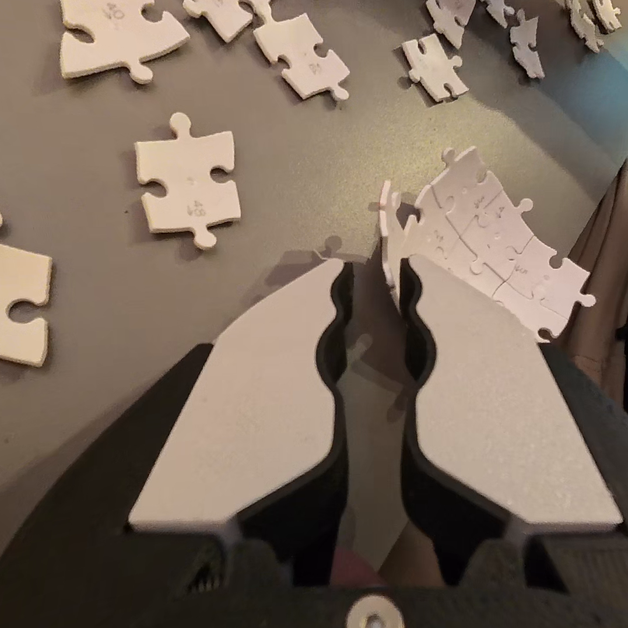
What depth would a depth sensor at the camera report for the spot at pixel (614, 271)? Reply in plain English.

Close to 292 mm.

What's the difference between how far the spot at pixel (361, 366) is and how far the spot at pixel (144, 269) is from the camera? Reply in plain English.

24 mm.

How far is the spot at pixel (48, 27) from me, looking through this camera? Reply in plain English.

133 mm.

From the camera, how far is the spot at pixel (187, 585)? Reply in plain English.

60 mm.

